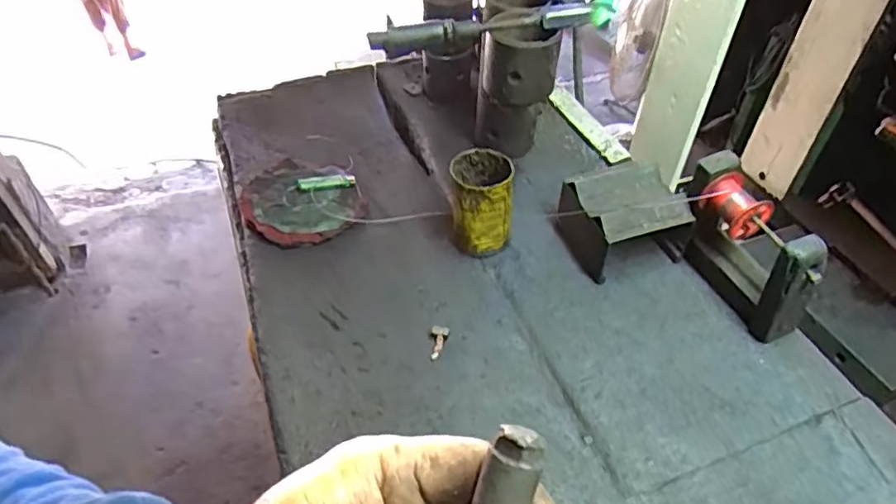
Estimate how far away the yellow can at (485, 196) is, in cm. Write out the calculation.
Opposite edges: (479, 147), (479, 257)
Physical size ≈ 13.8 cm
Size in the image = 257 - 147 = 110 px
Focal length ≈ 590 px
Distance from the camera = focal length * physical size / size in the image = 590 * 13.8 / 110 = 74.0 cm
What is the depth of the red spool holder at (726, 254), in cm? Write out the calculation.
Opposite edges: (688, 189), (806, 306)
Physical size ≈ 18.5 cm
Size in the image = sqrt((806 - 688)^2 + (306 - 189)^2) = 166 px
Distance from the camera = focal length * physical size / size in the image = 590 * 18.5 / 166 = 65.8 cm
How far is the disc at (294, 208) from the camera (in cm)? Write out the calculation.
Opposite edges: (237, 204), (366, 204)
Physical size ≈ 18.1 cm
Size in the image = 366 - 237 = 129 px
Distance from the camera = focal length * physical size / size in the image = 590 * 18.1 / 129 = 82.8 cm
